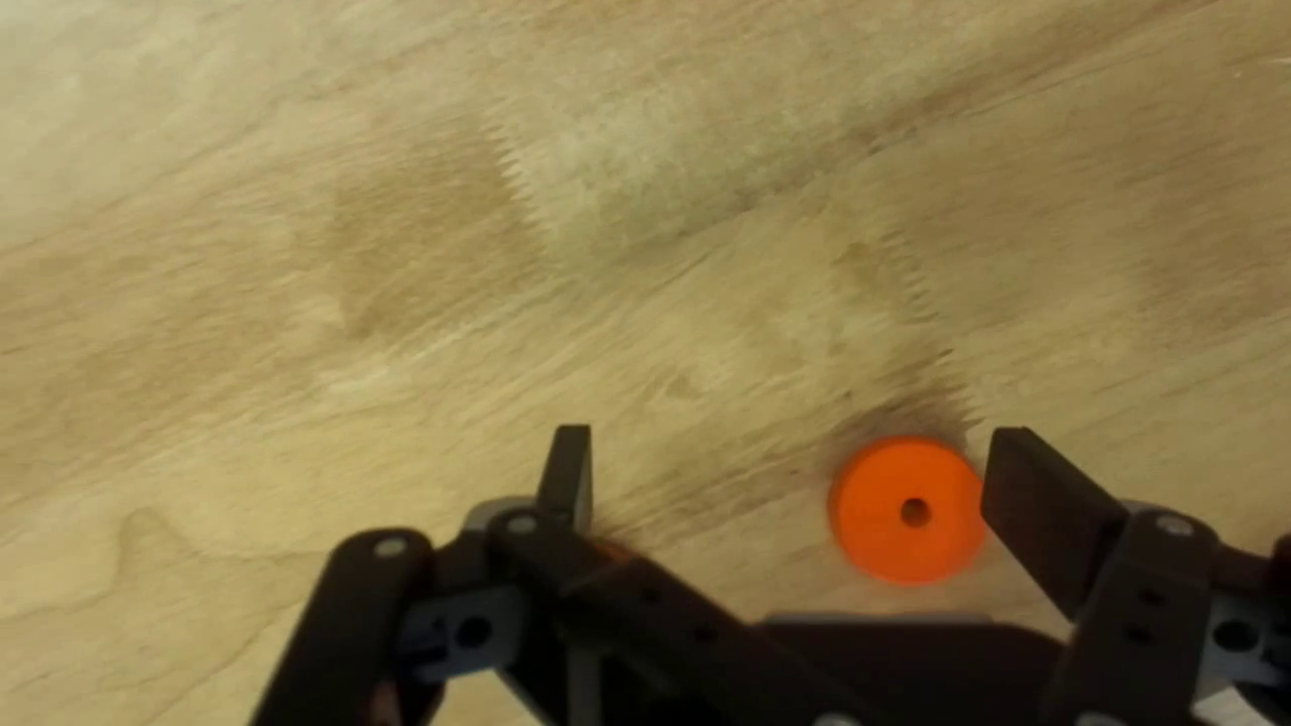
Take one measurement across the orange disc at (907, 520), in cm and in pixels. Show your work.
Physical size ≈ 3.6 cm
Opposite edges: (901, 437), (912, 584)
Size in the image = sqrt((912 - 901)^2 + (584 - 437)^2) = 147 px
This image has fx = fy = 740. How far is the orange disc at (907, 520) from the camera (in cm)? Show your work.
Depth = focal length * physical size / size in the image = 740 * 3.6 / 147 = 18.1 cm
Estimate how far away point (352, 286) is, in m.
0.196
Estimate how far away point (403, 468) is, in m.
0.199
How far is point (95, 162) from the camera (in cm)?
19.9
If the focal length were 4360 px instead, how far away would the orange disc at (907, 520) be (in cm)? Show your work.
Depth = focal length * physical size / size in the image = 4360 * 3.6 / 147 = 106.8 cm
